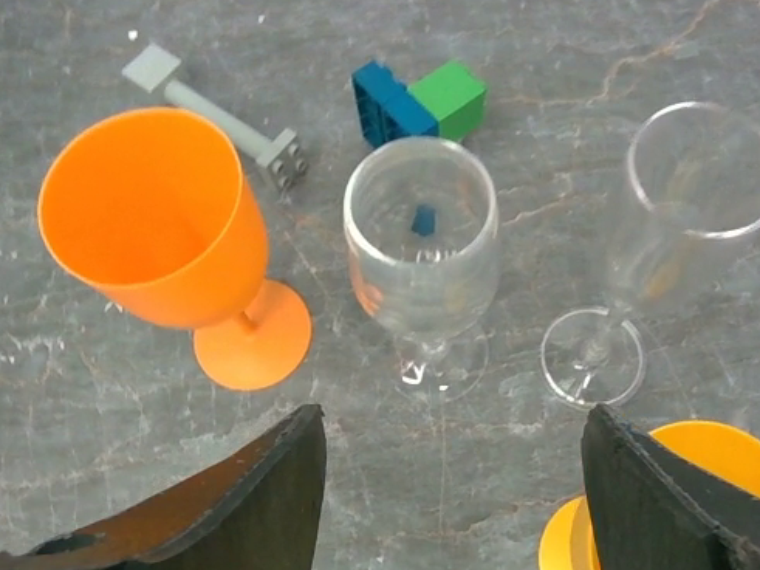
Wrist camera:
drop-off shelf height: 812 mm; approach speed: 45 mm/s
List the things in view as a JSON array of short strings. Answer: ["orange goblet", "clear goblet", "clear flute glass", "yellow-orange cup", "grey toy piece", "blue toy brick", "green toy brick", "gripper fingers", "grey stone-look surface"]
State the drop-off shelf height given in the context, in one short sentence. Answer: The drop-off shelf height is 812 mm.
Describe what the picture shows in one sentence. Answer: A gripper's two dark fingers reach over a veined surface holding several stemmed drinking vessels, some clear and some brightly coloured, along with a few toy building bricks.
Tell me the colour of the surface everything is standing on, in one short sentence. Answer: The surface is grey.
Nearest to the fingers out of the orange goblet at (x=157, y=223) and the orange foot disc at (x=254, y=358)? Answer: Among the orange goblet at (x=157, y=223) and the orange foot disc at (x=254, y=358), the end effector's fingertips are closer to the orange goblet.
